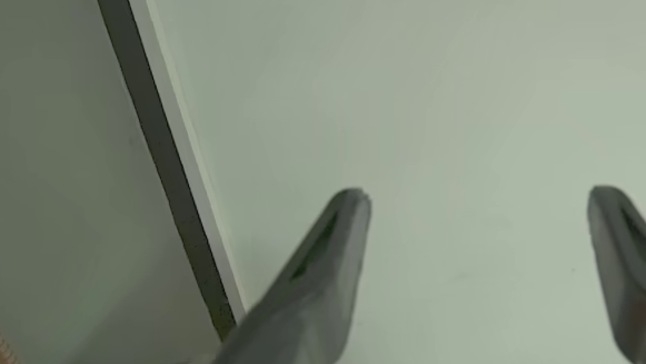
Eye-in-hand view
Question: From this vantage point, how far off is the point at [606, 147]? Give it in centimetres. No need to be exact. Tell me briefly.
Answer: The point at [606, 147] lies at roughly 63 centimetres from the camera.

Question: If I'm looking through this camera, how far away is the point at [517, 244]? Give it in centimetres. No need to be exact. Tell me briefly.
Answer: The camera sees the point at [517, 244] at a depth of 75 centimetres.

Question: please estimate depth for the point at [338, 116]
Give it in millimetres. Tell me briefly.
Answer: The point at [338, 116] appears at a camera distance of 728 millimetres.

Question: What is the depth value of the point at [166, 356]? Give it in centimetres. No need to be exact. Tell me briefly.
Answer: From the viewpoint of this photo, the point at [166, 356] is 90 centimetres away.

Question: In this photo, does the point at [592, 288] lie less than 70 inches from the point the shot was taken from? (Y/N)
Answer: Y

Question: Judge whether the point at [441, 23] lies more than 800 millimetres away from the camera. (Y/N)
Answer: N

